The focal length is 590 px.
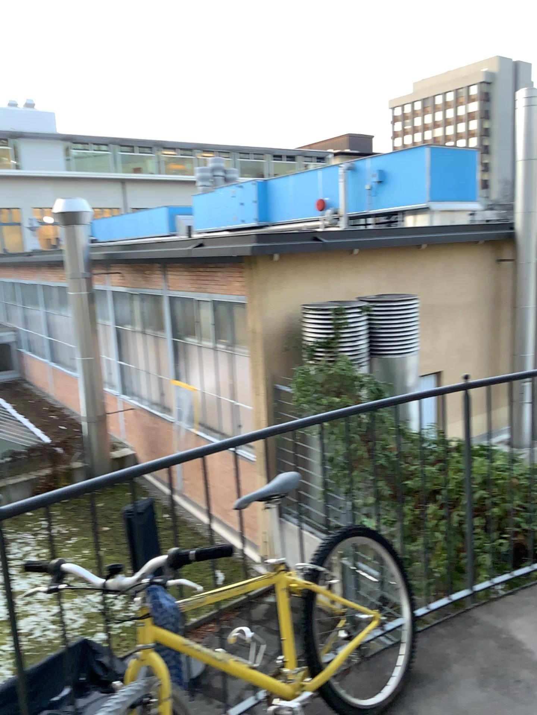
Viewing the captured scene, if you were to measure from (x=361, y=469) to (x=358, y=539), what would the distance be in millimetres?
262

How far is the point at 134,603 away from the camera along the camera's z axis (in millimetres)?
1756

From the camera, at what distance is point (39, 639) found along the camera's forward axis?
5.09ft

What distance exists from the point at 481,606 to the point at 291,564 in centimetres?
116

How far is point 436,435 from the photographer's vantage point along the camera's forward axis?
2.51 meters

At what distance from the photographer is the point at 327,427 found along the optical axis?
221 centimetres

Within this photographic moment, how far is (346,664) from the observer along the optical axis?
222cm

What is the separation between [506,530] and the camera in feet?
9.16

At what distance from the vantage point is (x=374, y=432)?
2.34m

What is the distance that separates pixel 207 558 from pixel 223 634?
0.63 m

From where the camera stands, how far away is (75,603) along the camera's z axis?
1.66m

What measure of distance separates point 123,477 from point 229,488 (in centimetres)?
37

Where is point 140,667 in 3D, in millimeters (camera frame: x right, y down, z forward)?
(-328, 818, 1524)

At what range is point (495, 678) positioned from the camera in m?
2.20

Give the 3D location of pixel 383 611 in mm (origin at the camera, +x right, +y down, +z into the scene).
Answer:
(428, 969, 2189)

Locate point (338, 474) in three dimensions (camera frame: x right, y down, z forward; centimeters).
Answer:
(27, 48, 226)

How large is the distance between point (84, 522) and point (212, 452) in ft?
1.53
